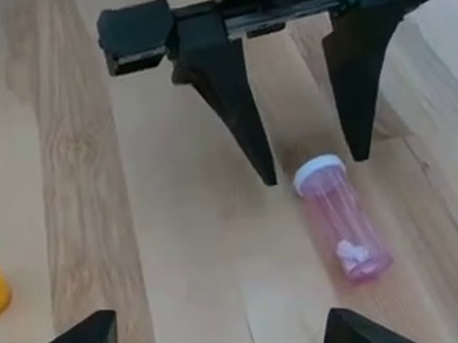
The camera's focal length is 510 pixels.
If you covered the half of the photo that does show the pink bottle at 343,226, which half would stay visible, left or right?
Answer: Left
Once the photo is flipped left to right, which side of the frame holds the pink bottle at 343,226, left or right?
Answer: Left
